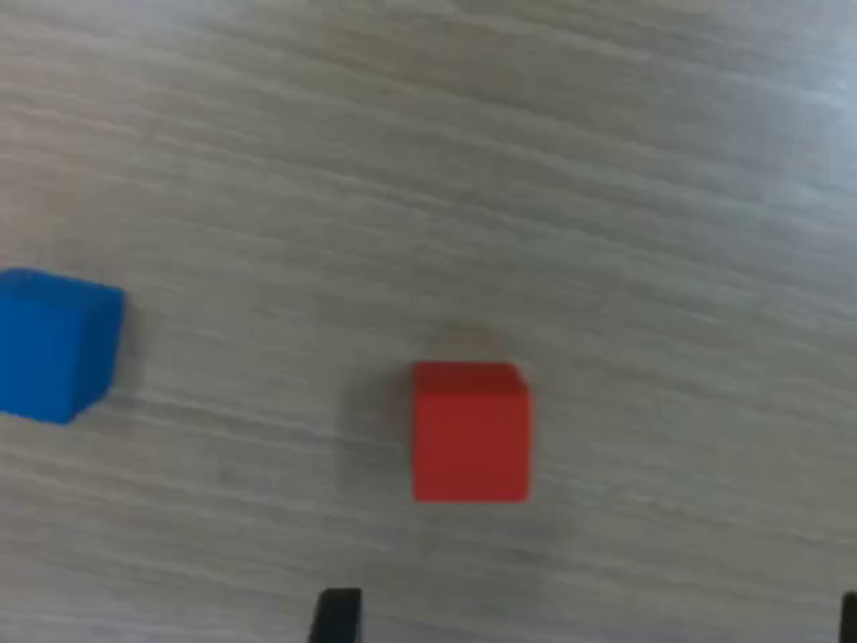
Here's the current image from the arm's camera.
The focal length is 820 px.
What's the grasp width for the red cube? 2.5 centimetres.
